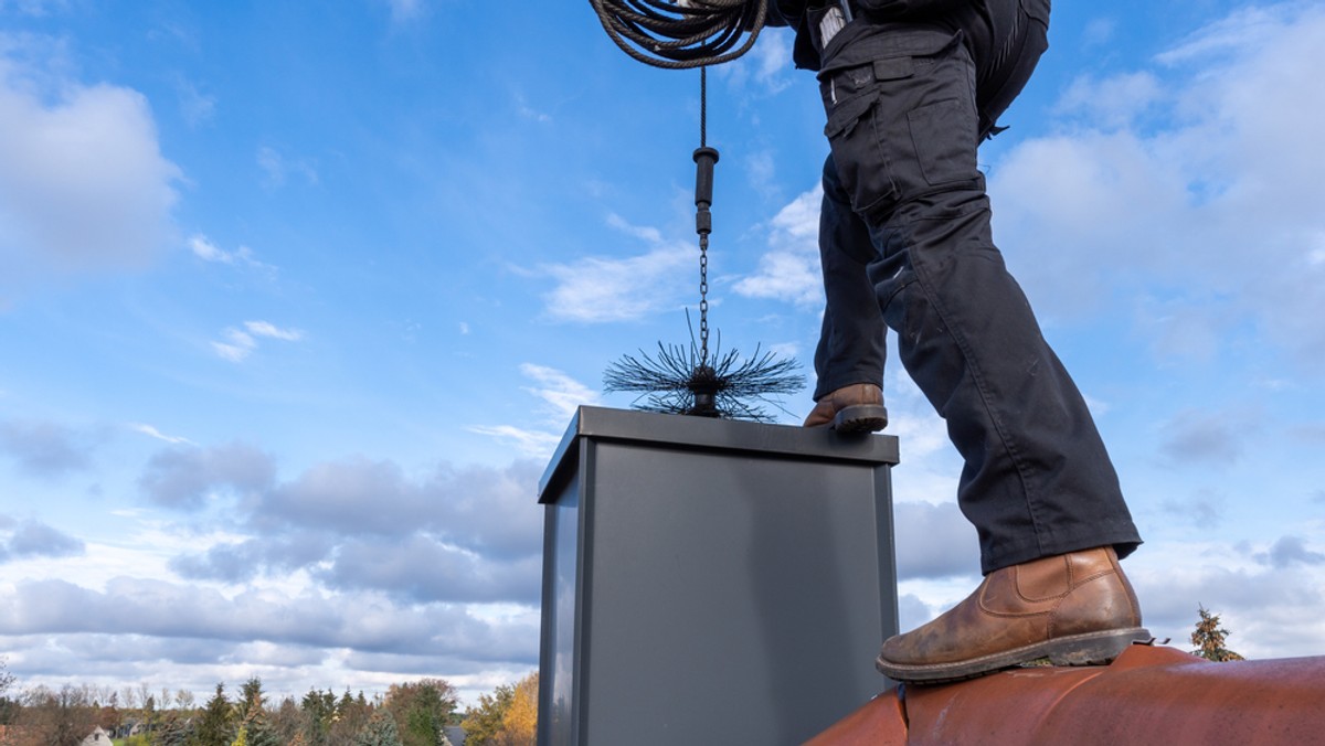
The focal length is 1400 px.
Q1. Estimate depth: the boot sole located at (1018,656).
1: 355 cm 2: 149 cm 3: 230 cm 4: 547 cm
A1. 2

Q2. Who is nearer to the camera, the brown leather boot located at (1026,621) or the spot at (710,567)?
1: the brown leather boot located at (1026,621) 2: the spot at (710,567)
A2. 1

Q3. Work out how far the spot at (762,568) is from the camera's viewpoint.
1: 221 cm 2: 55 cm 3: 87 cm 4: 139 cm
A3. 1

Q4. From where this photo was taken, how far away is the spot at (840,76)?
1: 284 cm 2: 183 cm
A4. 2

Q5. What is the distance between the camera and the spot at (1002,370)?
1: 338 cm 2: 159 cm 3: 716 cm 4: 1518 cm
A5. 2

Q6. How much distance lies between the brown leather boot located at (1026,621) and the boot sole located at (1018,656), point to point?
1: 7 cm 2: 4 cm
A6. 2

